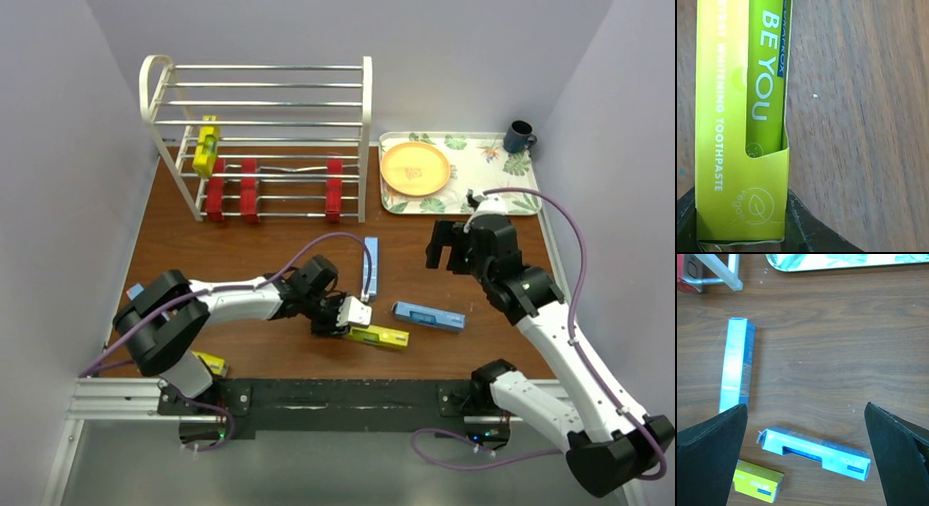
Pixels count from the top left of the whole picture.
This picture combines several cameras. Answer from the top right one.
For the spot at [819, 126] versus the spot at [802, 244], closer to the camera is the spot at [802, 244].
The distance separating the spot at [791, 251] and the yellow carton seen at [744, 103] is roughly 50 millimeters.
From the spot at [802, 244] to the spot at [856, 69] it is 96 millimeters.
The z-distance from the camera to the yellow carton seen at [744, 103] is 113 millimeters.
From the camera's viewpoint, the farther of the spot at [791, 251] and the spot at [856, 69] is the spot at [856, 69].
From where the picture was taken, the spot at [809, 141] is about 156 millimeters away.
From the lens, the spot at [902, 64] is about 160 millimeters away.
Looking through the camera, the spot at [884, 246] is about 162 millimeters away.
